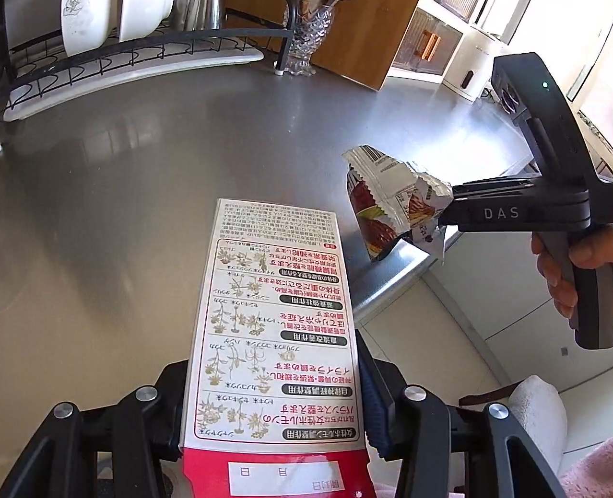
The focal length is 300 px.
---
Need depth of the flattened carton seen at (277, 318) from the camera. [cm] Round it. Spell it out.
Ten centimetres.
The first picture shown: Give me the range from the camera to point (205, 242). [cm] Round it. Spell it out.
Nineteen centimetres.
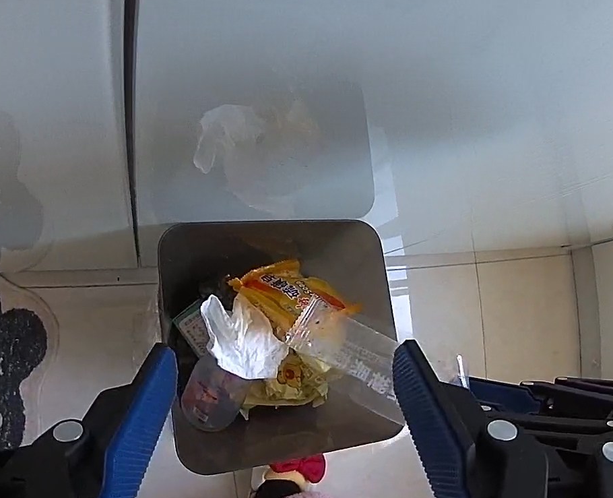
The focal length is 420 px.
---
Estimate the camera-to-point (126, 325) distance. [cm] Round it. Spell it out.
Sixty-one centimetres.
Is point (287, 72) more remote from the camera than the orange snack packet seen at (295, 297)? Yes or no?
No.
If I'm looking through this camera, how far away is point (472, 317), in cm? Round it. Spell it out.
Eighty-eight centimetres.
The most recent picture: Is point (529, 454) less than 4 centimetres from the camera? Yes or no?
No.
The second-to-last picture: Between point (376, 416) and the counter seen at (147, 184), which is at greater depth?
The counter seen at (147, 184).
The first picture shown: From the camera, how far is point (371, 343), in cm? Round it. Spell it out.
One hundred nine centimetres.
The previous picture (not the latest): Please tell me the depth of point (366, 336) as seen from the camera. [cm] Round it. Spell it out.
One hundred ten centimetres.
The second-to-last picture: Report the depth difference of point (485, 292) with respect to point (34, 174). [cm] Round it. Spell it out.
Ninety-three centimetres.
